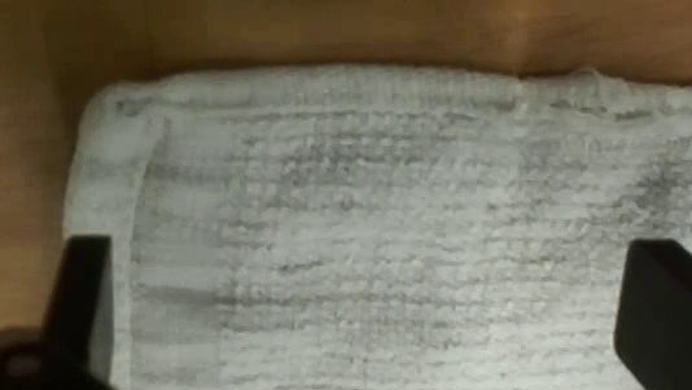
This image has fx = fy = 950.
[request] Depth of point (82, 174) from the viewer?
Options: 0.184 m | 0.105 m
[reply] 0.184 m
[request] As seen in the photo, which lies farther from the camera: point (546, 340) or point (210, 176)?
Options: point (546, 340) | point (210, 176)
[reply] point (546, 340)
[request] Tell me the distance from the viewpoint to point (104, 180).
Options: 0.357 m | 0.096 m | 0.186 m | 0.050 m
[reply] 0.186 m
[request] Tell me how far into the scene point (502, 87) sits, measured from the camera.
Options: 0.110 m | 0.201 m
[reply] 0.201 m
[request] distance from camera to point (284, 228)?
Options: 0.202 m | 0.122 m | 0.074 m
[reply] 0.202 m
